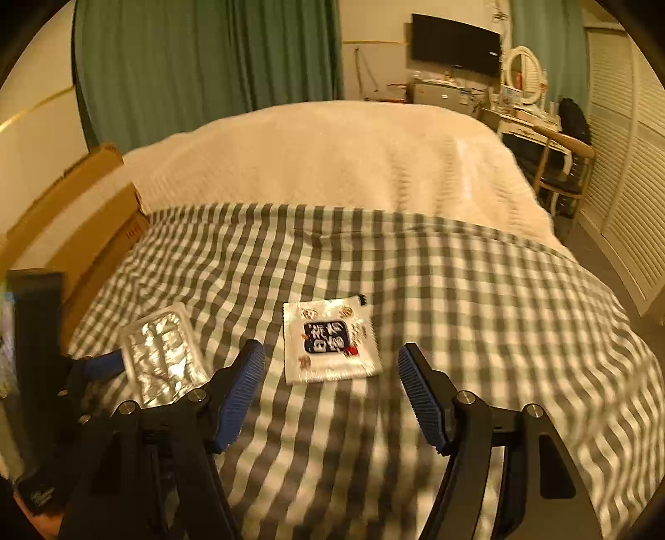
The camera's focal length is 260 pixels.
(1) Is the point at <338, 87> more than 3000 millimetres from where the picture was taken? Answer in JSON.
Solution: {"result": false}
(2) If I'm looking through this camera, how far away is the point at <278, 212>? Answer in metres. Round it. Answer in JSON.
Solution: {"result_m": 0.23}
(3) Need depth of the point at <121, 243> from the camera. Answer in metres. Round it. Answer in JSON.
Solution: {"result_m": 0.24}
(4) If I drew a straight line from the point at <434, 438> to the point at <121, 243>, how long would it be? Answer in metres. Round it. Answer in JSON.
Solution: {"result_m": 0.36}
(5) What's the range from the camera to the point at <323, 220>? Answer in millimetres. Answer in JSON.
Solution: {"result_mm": 219}
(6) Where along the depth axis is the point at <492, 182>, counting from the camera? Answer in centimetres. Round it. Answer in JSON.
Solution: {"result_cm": 26}
